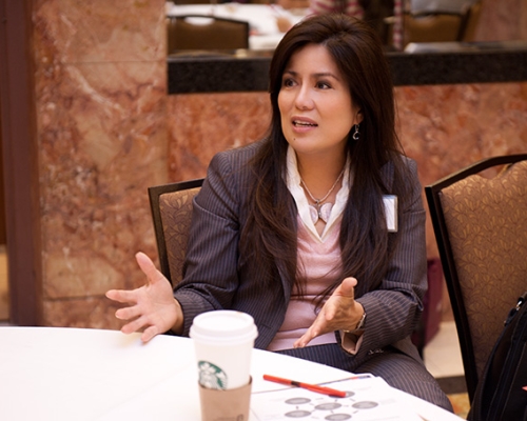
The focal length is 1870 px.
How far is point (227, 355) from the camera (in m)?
2.931
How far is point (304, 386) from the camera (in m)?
3.156
